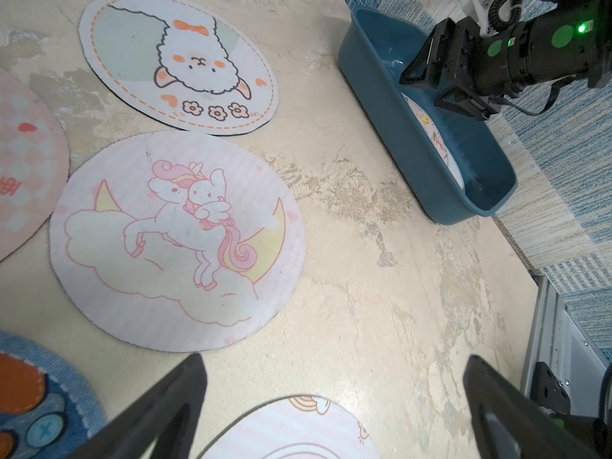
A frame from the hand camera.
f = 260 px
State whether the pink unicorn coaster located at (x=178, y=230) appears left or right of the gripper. Left
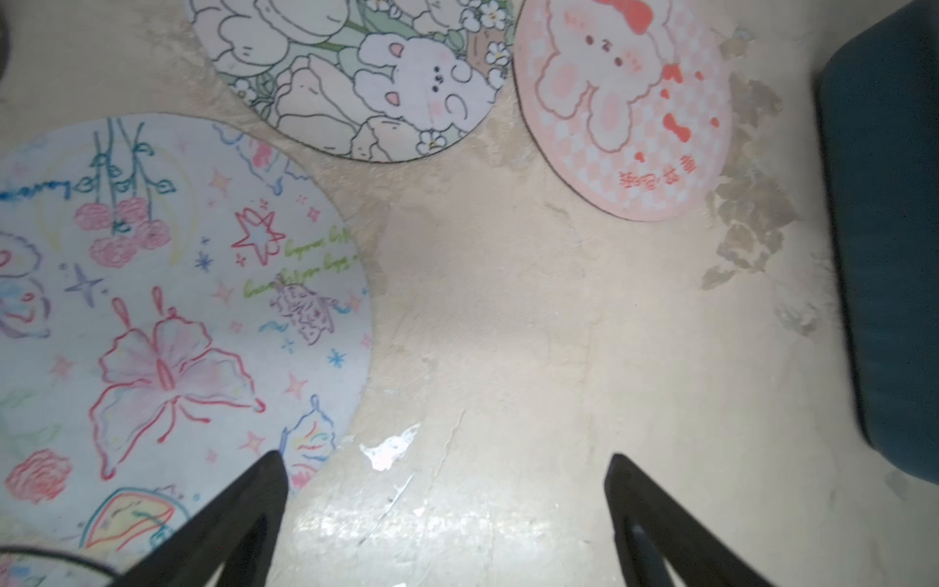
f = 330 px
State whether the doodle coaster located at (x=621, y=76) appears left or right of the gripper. Right
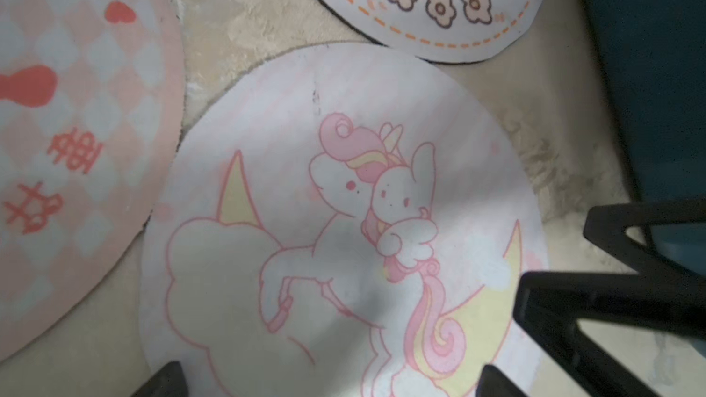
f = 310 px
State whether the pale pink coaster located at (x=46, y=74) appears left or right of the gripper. Left
